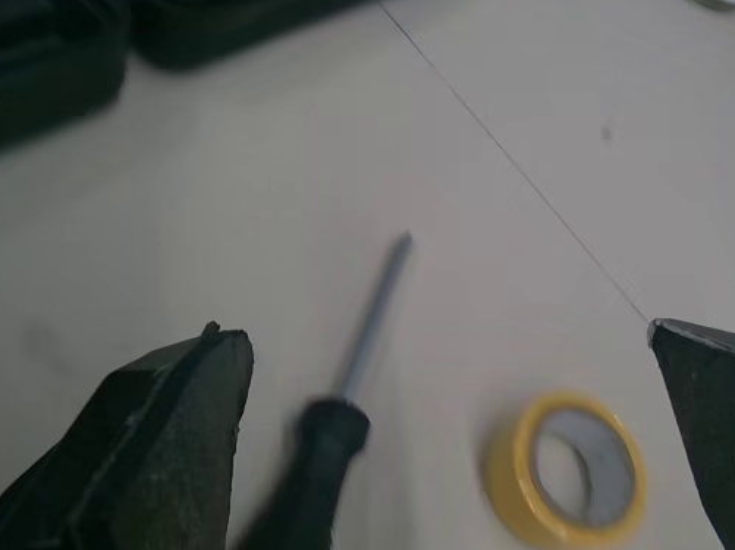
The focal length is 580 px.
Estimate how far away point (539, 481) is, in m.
0.17
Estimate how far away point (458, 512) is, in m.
0.18
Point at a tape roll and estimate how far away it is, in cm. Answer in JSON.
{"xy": [574, 418], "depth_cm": 18.4}
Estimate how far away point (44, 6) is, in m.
0.18
